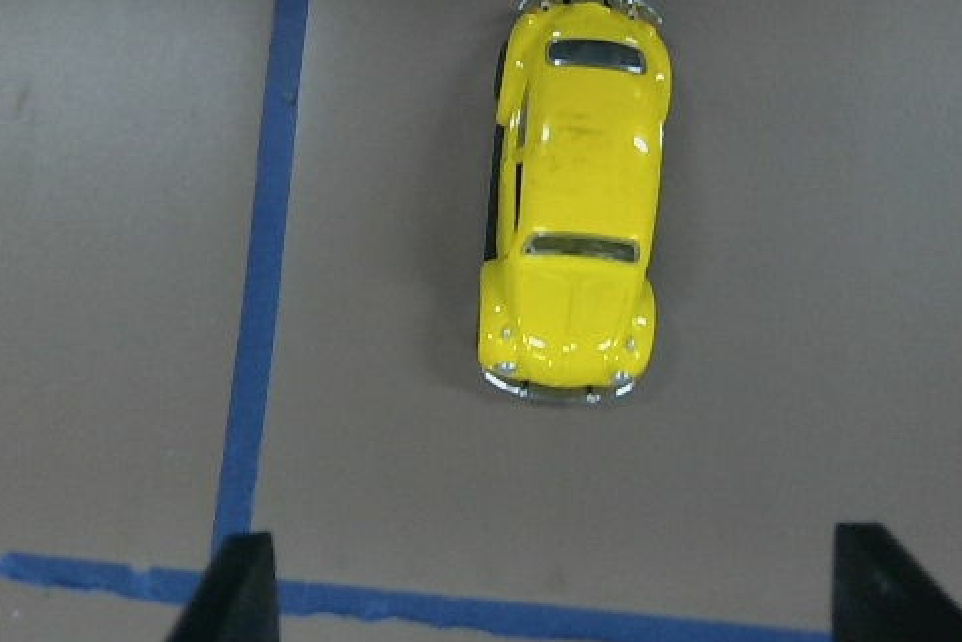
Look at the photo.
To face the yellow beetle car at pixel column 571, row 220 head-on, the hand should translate 1 centimetre to the right and 5 centimetres up.
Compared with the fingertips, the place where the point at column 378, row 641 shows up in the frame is lower.
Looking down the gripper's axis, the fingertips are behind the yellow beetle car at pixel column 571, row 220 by 8 centimetres.
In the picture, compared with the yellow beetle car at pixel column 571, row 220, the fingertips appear lower.
